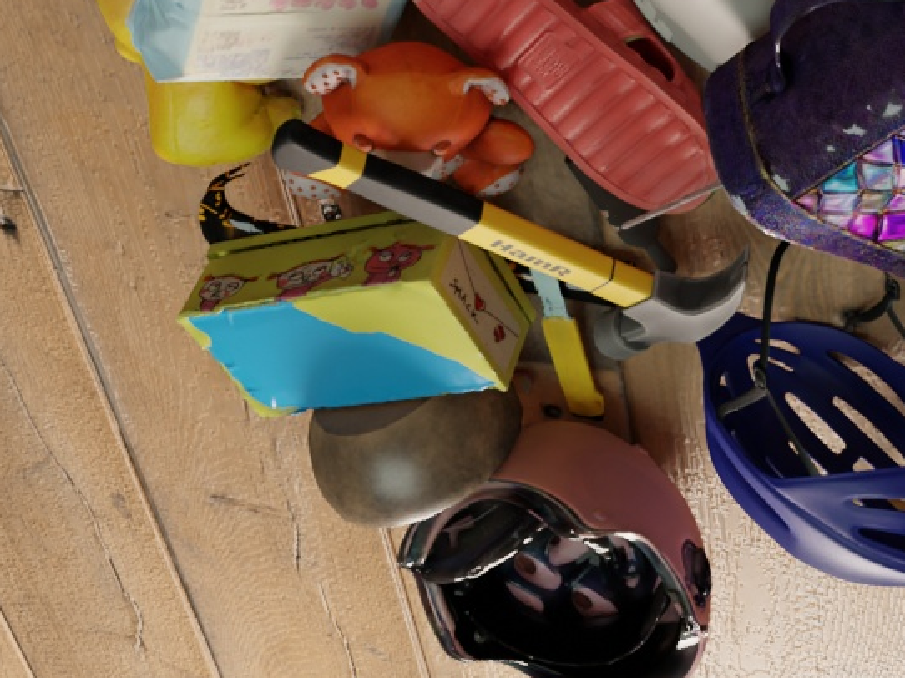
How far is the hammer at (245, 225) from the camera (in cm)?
109.9
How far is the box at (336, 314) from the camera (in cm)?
107.9
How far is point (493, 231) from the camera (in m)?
0.940
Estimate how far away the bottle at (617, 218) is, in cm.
106.0
